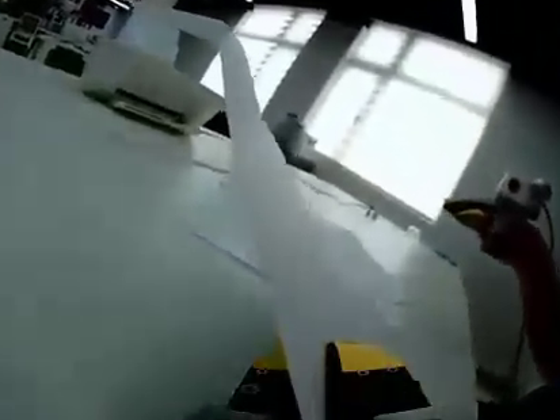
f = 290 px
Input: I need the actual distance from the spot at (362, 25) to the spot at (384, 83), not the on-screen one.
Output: About 0.96 meters
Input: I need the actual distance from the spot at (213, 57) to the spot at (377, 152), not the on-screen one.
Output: About 3.41 meters
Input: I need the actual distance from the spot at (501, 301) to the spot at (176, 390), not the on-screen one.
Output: About 2.53 meters
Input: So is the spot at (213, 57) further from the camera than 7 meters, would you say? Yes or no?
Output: No
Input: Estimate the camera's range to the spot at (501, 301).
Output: About 1.73 meters
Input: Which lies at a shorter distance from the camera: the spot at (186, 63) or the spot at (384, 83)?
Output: The spot at (384, 83)
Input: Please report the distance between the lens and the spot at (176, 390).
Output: About 0.11 meters
